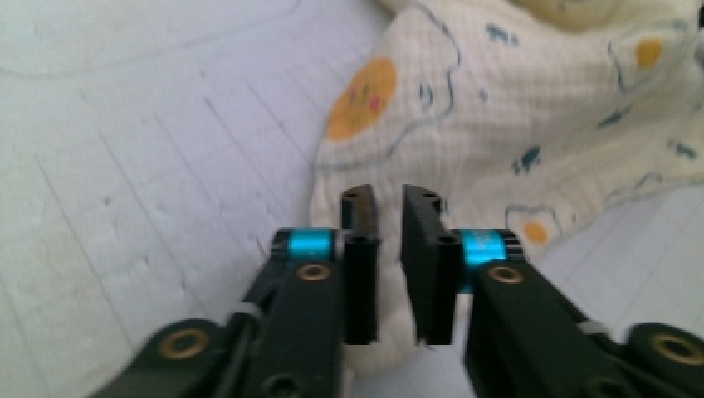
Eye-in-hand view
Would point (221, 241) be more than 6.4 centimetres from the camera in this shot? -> Yes.
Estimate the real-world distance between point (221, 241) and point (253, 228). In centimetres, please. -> 1.1 centimetres.
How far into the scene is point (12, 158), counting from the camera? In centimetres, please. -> 11.6 centimetres.
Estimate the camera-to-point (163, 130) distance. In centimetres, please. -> 13.4 centimetres.
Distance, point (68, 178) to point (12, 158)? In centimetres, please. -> 1.8 centimetres.
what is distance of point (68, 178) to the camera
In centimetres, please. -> 11.7 centimetres.
